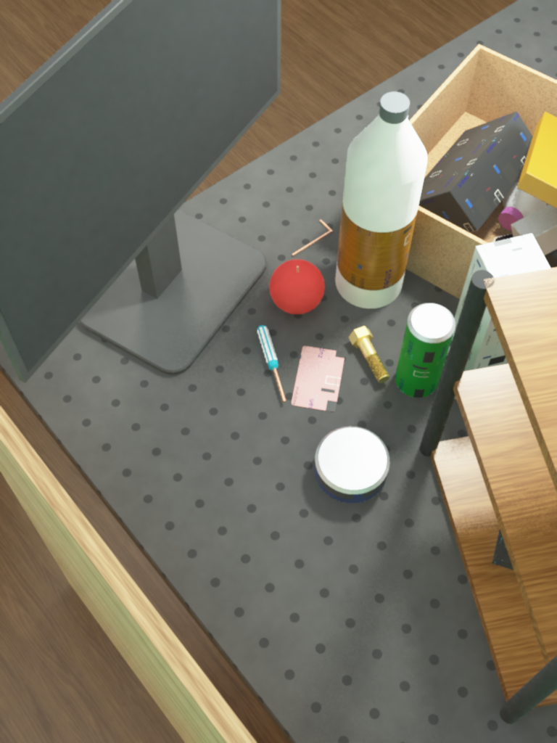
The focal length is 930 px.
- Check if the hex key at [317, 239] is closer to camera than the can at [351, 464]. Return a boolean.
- False
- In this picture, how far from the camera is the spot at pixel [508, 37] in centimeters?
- 146.2 cm.
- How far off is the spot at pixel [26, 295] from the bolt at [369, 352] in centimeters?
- 43.3 cm.
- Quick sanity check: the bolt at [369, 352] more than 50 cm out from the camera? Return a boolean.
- True
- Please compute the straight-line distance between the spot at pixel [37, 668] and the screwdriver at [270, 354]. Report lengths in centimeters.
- 108.1 cm.
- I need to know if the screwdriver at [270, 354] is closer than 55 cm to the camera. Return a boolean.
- False
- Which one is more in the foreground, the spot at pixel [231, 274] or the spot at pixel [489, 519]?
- The spot at pixel [489, 519].
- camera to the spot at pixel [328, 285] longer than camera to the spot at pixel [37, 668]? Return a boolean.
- False
